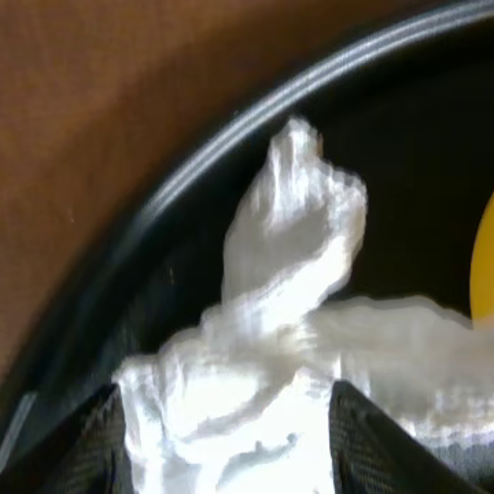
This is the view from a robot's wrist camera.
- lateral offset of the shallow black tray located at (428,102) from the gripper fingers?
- Right by 0.058 m.
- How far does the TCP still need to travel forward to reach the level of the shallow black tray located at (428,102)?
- 0.063 m.
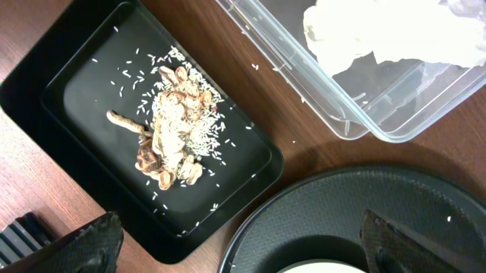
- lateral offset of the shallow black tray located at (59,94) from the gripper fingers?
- Left by 0.220 m.
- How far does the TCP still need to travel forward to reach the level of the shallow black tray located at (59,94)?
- 0.214 m.
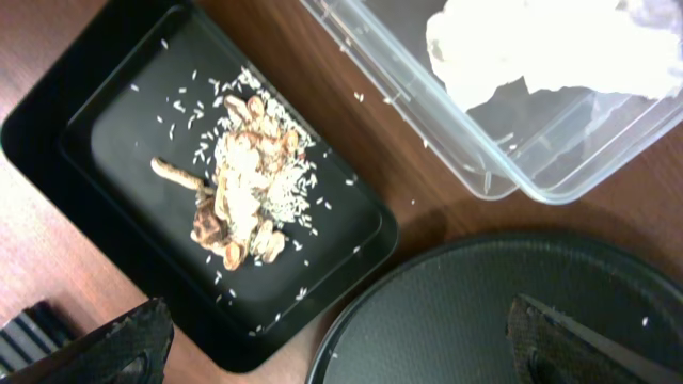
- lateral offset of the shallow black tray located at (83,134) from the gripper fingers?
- Left by 0.221 m.
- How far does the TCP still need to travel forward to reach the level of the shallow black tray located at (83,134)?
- 0.214 m.
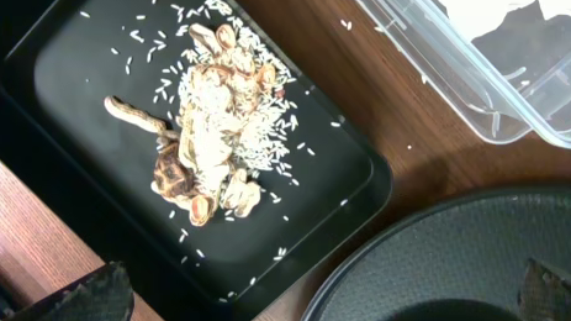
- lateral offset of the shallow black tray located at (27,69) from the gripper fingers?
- Left by 0.221 m.
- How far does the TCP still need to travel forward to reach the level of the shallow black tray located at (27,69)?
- 0.213 m.
